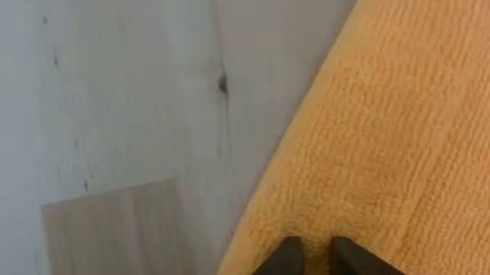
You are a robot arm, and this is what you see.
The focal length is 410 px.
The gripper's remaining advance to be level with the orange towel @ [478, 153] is 1.9 cm.
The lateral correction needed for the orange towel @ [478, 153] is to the right.
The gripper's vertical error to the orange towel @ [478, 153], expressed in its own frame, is 2.1 cm up.
